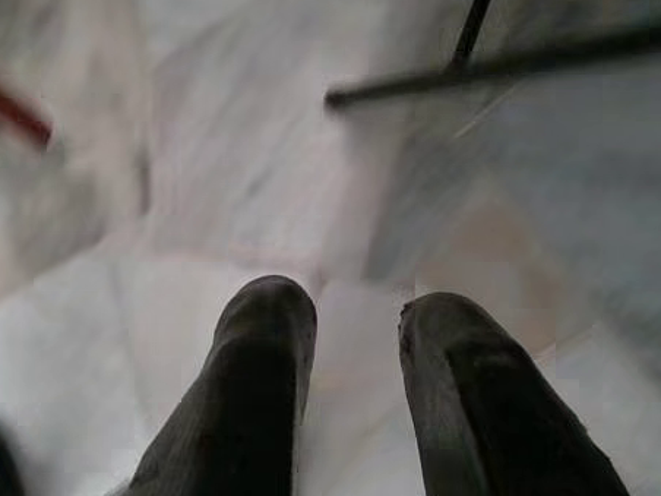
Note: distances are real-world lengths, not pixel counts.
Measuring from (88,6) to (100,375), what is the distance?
408 mm

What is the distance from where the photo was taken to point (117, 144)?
0.639 metres

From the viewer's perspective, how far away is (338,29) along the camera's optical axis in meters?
0.647

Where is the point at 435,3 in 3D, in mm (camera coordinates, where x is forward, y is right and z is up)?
(653, 114, 264)

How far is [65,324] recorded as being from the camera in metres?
0.624

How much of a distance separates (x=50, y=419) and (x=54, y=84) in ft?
1.203

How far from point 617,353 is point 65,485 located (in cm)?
61.5

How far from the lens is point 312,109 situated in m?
0.645

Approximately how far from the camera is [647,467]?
0.629 m

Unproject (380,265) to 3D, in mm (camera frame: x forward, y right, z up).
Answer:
(638, 55, -20)

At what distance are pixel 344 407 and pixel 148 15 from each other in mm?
479

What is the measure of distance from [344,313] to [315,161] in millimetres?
168

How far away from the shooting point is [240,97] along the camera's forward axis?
0.644 metres

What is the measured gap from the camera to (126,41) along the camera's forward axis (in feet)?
2.159

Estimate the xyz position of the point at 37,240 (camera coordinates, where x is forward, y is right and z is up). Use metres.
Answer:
(0.628, -0.316, 0.007)

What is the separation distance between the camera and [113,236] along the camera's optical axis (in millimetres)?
631

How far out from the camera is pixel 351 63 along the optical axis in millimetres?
654

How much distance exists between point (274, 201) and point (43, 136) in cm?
29.5
